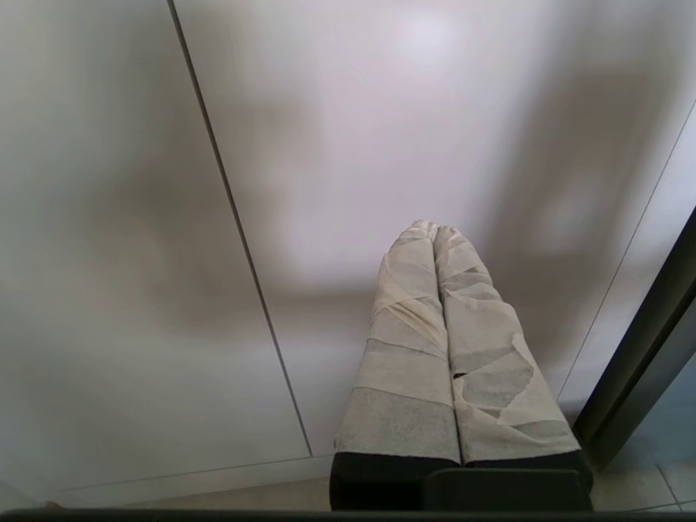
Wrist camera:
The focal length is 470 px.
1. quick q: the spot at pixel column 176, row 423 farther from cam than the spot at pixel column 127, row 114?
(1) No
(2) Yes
2
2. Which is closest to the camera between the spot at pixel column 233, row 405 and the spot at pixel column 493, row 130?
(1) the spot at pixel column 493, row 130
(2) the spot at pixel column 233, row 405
1
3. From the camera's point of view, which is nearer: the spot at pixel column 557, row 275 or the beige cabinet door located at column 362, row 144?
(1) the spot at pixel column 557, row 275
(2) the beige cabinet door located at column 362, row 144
2
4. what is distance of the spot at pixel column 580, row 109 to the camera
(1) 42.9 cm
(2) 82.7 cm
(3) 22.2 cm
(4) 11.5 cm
1
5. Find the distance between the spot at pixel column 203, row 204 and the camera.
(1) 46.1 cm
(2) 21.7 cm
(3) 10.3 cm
1
